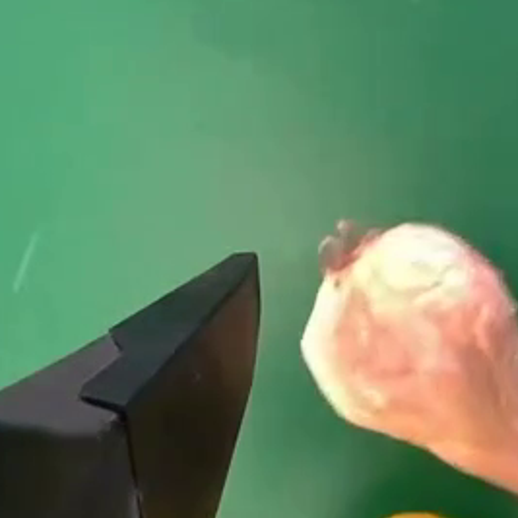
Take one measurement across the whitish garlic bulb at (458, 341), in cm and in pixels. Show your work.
True size: about 3.4 cm
Edges: (412, 444), (492, 267)
Apparent size = sqrt((492 - 412)^2 + (444 - 267)^2) = 194 px
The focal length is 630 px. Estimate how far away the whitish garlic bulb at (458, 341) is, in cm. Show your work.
Distance = focal length * true size / apparent size = 630 * 3.4 / 194 = 11.0 cm
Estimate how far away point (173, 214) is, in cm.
15.6
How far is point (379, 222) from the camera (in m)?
0.149
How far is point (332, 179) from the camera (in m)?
0.153
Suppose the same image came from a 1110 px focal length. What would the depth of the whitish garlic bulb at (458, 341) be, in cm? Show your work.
Distance = focal length * true size / apparent size = 1110 * 3.4 / 194 = 19.5 cm
